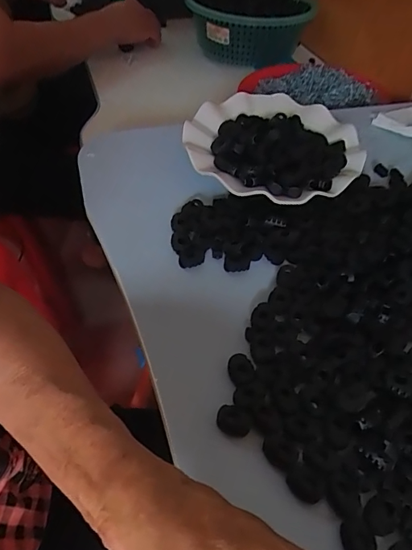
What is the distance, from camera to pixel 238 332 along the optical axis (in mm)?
318

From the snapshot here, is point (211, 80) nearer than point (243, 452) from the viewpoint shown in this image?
No

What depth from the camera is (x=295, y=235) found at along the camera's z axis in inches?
14.37

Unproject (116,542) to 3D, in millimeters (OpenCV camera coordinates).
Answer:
(-37, 111, 180)

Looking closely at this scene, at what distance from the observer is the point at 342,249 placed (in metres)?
0.352

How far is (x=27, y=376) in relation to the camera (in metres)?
0.243

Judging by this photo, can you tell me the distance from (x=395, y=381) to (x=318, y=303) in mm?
75

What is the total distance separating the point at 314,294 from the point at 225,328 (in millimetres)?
73

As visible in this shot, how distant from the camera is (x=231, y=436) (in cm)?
26.8

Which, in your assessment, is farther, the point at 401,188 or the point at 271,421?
the point at 401,188

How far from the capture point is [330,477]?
248 mm

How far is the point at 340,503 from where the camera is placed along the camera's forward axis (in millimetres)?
241

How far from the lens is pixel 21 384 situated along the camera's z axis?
24.1 cm

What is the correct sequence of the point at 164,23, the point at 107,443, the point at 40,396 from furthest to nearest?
1. the point at 164,23
2. the point at 40,396
3. the point at 107,443

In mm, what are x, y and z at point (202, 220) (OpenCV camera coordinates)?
(-3, -48, 380)

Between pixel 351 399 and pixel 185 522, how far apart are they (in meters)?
0.150

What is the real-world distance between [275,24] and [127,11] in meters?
0.390

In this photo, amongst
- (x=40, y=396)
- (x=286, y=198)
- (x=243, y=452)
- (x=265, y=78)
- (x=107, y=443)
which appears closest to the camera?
(x=107, y=443)

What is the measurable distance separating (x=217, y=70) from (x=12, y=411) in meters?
0.750

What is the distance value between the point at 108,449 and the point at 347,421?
14.9 cm

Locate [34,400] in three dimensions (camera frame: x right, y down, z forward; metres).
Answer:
(-0.092, 0.067, 0.233)

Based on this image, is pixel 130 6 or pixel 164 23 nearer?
pixel 130 6

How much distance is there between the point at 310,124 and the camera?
48.8 cm
